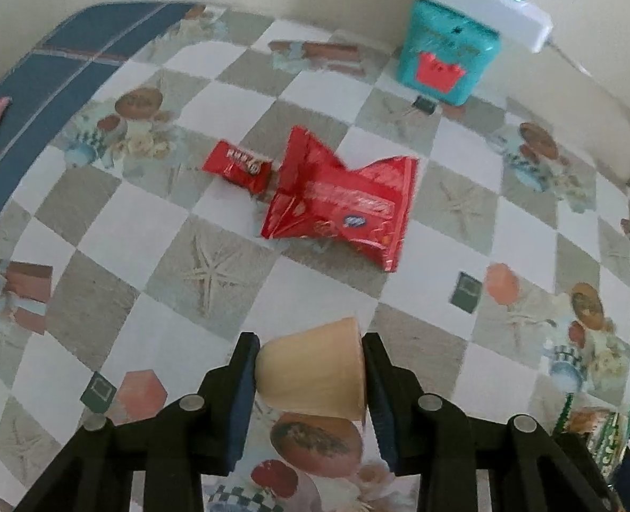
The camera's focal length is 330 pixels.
what is the distance from camera to the spot at pixel (246, 13) minus the distance to the checkered tablecloth at (180, 223) Answer: roughly 9.6 cm
If I'm looking through this camera, how far away is the small red pack at (237, 166)? Answer: roughly 19.7 cm
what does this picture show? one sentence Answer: A black two-jaw gripper holds a tan cup-shaped item over a checkered, seashell-print surface with red packets on it.
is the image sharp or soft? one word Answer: Soft
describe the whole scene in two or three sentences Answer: Two black gripper jaws reach in from the bottom, with a tan cup-shaped item between them. Below is a grey and white checkered covering printed with starfish and shells, with a bigger and a smaller red packet lying on it. A teal container with a red patch stands near the wall at the back, and a shiny, partly green wrapper is at the right edge.
